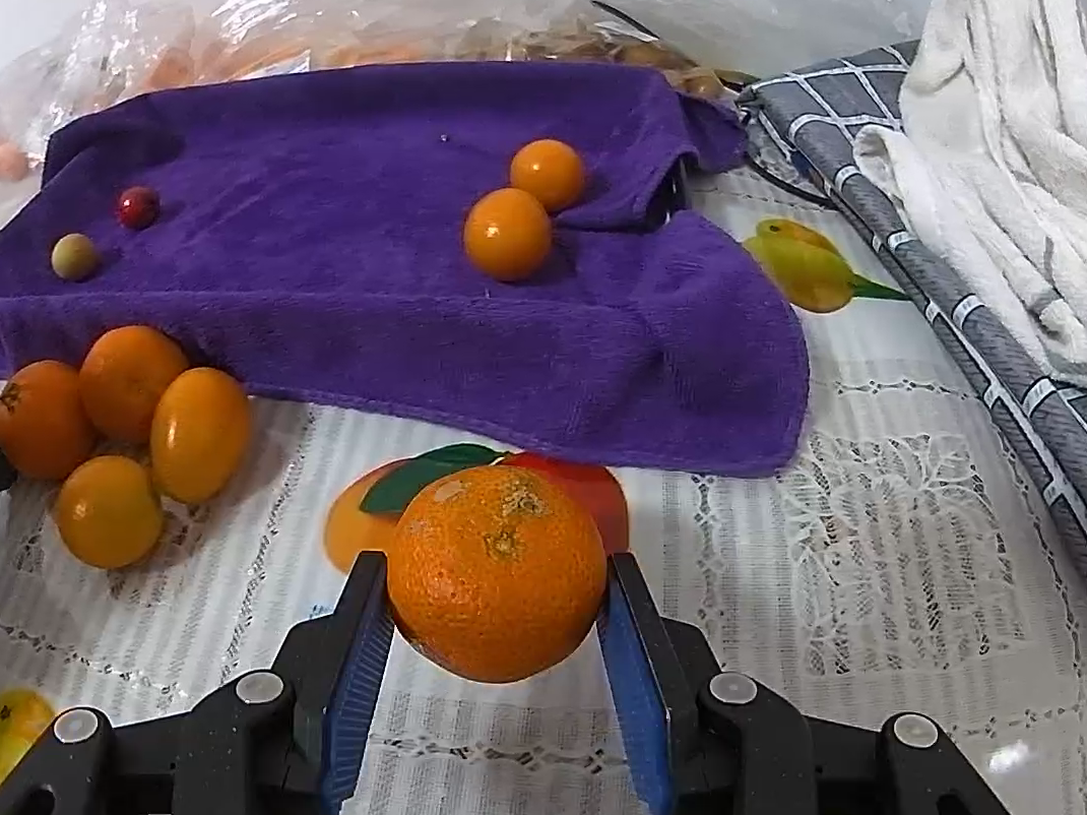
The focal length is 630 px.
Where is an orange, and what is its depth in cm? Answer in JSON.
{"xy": [497, 564], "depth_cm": 10.0}
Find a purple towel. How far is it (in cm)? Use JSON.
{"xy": [300, 257], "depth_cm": 24.6}
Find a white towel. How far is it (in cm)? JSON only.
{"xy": [988, 106], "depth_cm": 17.8}
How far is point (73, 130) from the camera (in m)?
0.282
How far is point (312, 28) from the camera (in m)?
0.338
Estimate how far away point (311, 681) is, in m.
0.078
